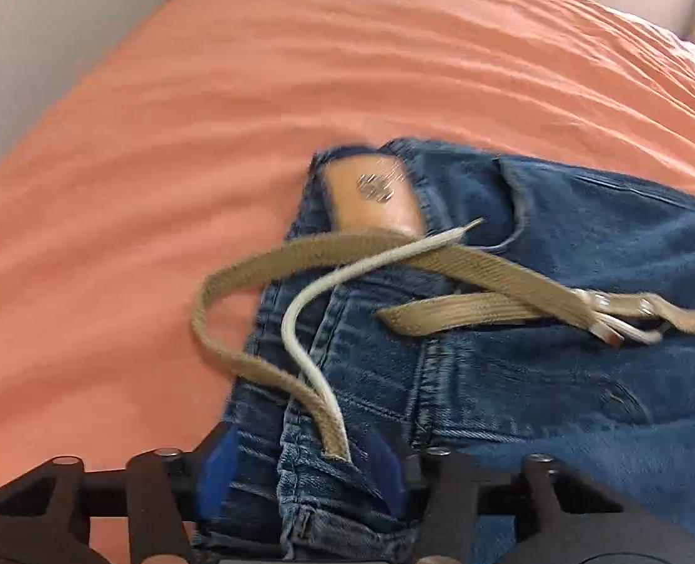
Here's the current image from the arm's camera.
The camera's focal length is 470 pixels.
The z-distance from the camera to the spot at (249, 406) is 193 mm.
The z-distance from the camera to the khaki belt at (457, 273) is 237 mm.
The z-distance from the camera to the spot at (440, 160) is 303 mm.
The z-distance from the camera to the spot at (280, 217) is 282 mm.
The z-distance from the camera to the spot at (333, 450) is 174 mm.
